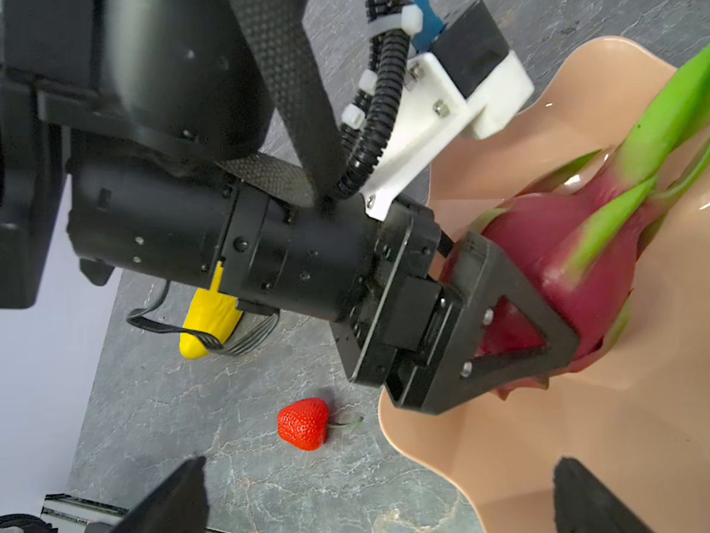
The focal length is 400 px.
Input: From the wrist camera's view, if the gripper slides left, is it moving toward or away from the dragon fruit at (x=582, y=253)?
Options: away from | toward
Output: away from
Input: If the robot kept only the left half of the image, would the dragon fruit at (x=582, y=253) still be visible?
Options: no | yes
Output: no
